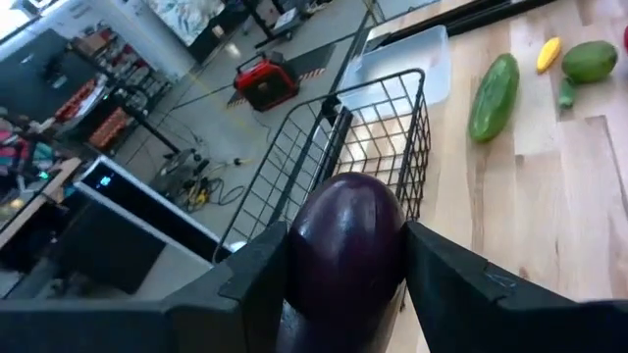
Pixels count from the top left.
Q: gripper aperture needed for the green cucumber located at (496, 94) in centimeters? No need to be exact.
A: About 5 centimetres
